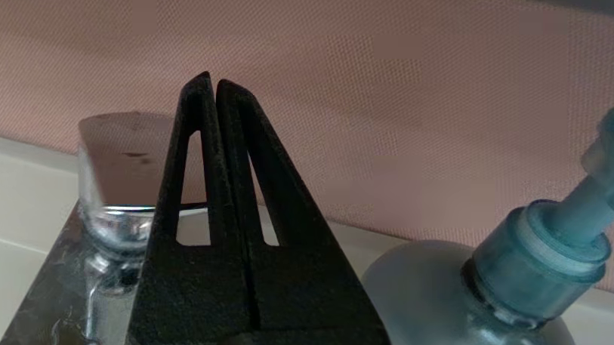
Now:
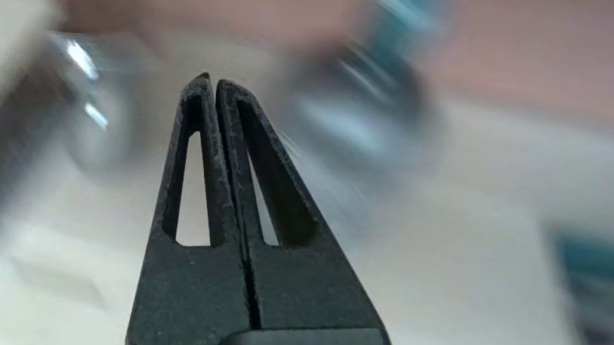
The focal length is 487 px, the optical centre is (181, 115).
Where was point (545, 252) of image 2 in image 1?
out of view
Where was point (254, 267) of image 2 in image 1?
on the gripper
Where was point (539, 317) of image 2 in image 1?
out of view
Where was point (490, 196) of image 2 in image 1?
out of view
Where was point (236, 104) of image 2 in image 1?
on the gripper
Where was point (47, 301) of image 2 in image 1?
out of view
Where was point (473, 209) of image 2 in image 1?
out of view
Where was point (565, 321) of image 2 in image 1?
out of view
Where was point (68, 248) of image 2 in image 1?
out of view
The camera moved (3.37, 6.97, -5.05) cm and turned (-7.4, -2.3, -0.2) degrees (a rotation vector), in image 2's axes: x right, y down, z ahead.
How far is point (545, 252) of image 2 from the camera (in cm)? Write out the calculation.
Match in image 1: out of view, so can't triangulate
Depth by eye: about 29.8 cm
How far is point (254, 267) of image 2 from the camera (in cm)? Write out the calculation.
Match in image 1: it moves with the camera, so can't triangulate
Depth by eye: about 7.6 cm
